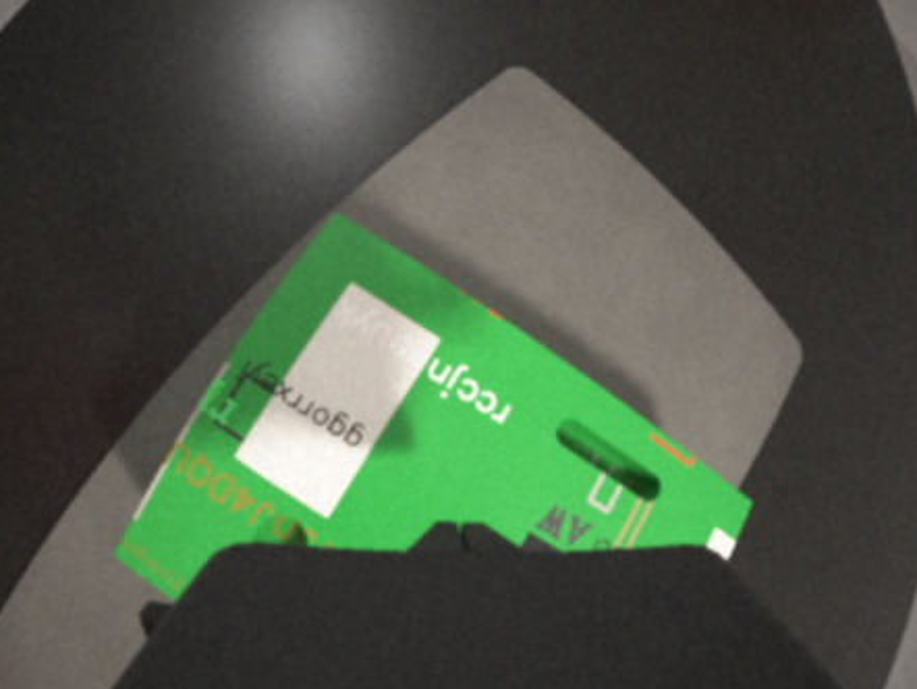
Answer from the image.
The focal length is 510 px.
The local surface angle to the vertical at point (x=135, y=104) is 90 degrees.
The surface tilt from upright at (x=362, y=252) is 90 degrees.
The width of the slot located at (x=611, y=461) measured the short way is 0.01m.
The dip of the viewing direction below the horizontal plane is 73 degrees.
